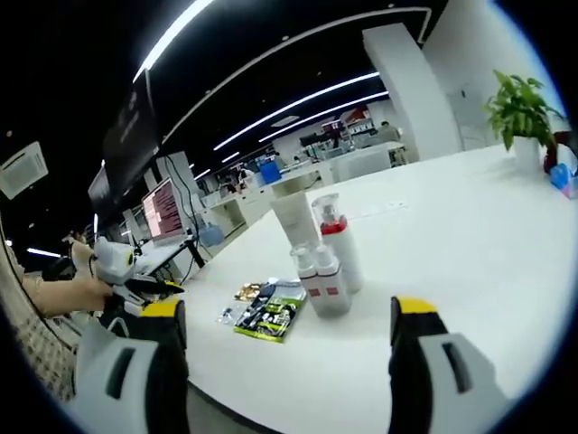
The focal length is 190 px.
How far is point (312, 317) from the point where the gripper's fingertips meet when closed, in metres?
0.181

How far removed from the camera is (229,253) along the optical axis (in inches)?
27.94

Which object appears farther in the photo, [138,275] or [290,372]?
[138,275]

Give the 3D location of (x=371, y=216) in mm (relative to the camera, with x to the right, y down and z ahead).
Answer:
(251, 1, 525)

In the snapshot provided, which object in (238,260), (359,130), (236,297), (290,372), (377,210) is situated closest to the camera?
(290,372)

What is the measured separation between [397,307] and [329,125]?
516.2 centimetres

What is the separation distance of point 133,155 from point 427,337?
0.798m

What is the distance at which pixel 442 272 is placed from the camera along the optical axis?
21.8 centimetres

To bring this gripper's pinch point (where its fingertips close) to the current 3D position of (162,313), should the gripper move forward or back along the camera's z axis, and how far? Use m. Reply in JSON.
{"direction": "back", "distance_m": 0.052}

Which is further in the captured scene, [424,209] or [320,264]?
[424,209]

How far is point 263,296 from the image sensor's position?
1.206 ft

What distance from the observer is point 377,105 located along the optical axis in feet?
14.699

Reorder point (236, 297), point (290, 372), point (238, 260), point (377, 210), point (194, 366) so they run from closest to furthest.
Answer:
1. point (290, 372)
2. point (194, 366)
3. point (236, 297)
4. point (377, 210)
5. point (238, 260)

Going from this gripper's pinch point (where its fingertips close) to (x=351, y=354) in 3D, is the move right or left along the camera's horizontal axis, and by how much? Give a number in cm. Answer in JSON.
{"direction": "right", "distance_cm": 6.9}

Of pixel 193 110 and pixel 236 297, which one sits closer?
pixel 236 297

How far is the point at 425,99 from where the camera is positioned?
1.644m

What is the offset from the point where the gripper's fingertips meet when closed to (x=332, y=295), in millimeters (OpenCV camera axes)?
(53, 56, 118)

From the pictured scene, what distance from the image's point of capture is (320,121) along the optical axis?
4.967 meters

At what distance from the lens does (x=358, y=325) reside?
0.219 meters

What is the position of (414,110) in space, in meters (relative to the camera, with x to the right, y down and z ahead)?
(1.689, -1.394, 1.791)

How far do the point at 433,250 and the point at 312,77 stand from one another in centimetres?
416.3

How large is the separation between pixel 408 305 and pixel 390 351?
0.475ft

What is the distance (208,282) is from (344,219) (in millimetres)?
469

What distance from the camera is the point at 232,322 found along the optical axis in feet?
1.053

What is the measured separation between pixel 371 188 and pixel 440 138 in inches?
87.34

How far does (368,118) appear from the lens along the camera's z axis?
470.6 centimetres

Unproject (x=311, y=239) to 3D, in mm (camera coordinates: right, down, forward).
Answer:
(36, 35, 286)
